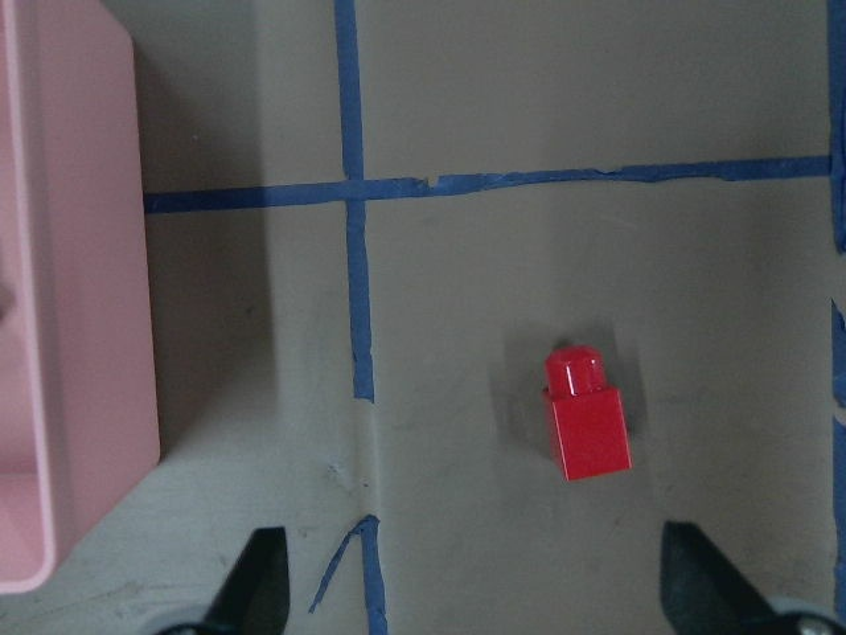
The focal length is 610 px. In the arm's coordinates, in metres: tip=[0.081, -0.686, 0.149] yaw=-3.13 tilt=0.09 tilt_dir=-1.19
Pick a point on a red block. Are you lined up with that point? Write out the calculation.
Red block: pixel (590, 426)
Where the gripper would land: (461, 430)
Gap right in the picture ≈ 0.058 m
Gap up in the picture ≈ 0.006 m
Picture right, in the arm's axes = (cos(yaw), sin(yaw)) = (cos(-3.13), sin(-3.13)) = (-1.000, -0.012)
Picture up, in the arm's axes = (-sin(yaw), cos(yaw)) = (0.012, -1.000)
Move = gap right × picture right + gap up × picture up = 0.058 × (-1.000, -0.012) + 0.006 × (0.012, -1.000) = (-0.058, -0.007) m
Target = tip + move = (0.081, -0.686) + (-0.058, -0.007) = (0.023, -0.693) m
Distance to move = √((-0.058)² + (-0.007)²) = 0.058 m
Lined up (within 0.02 m)? 0.058 ≥ 0.02, so no
